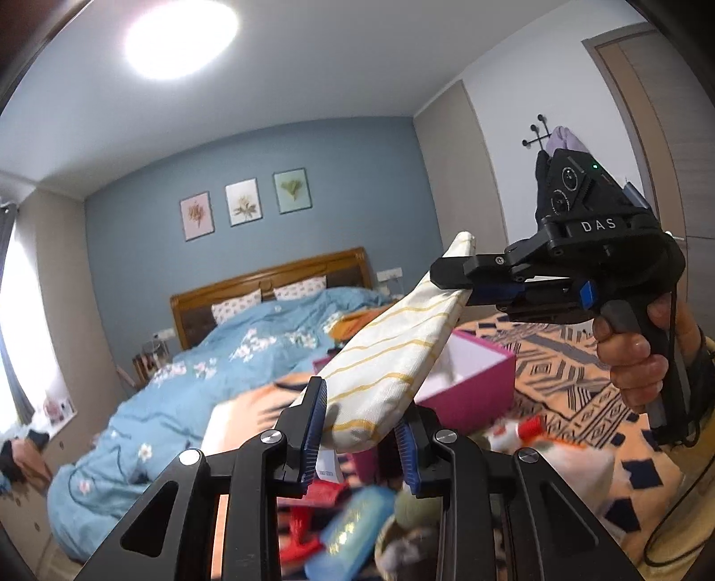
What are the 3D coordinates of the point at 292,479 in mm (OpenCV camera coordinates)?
(-18, 45, 64)

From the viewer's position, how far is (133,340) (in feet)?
6.559

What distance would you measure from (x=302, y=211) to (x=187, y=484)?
2472mm

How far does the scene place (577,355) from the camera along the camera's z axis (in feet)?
1.604

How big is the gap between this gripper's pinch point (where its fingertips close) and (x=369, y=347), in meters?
0.020

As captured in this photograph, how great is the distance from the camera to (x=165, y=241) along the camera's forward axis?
1.975 meters

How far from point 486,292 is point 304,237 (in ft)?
7.710

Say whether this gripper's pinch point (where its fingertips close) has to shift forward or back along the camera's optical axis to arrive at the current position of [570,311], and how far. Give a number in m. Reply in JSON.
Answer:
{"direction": "forward", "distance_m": 0.028}

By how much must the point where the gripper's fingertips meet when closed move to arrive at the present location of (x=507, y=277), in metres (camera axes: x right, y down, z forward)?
(0.081, -0.055, 0.003)

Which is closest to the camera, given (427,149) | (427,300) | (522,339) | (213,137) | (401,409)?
(401,409)

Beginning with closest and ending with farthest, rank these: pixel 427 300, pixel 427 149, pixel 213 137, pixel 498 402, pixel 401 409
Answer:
pixel 401 409 → pixel 427 300 → pixel 498 402 → pixel 213 137 → pixel 427 149

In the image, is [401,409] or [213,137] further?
[213,137]

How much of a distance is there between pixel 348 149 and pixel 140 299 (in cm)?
242.6

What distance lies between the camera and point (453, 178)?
2.181 meters

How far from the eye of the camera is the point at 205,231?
207.1cm

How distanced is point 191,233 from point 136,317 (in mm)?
980

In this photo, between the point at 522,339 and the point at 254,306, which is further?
the point at 254,306

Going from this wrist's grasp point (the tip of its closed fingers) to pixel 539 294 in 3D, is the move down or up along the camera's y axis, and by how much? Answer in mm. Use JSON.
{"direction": "up", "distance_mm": 48}

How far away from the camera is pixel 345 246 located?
2439 mm

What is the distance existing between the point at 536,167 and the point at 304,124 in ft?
6.668

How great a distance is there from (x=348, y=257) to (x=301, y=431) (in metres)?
2.386

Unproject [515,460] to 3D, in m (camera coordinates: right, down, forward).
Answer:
(0.046, 0.043, 0.063)

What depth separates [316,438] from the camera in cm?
8.7

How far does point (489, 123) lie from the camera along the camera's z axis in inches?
60.15

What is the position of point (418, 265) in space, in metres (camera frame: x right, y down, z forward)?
(0.590, -0.488, 2.669)

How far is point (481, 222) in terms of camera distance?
2.057m
